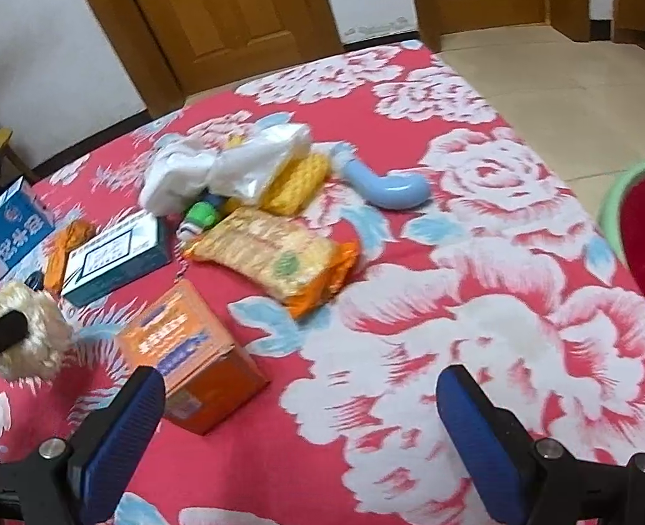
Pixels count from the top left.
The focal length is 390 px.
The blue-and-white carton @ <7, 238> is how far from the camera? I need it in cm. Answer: Approx. 30.1 centimetres
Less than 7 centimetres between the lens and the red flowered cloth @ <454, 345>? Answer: No
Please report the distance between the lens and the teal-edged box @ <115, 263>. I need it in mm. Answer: Approx. 232 millimetres
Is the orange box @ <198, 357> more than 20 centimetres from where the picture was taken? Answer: No
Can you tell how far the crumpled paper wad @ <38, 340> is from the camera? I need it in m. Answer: Approx. 0.166 metres
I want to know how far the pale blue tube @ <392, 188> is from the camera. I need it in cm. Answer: Approx. 21.3 centimetres
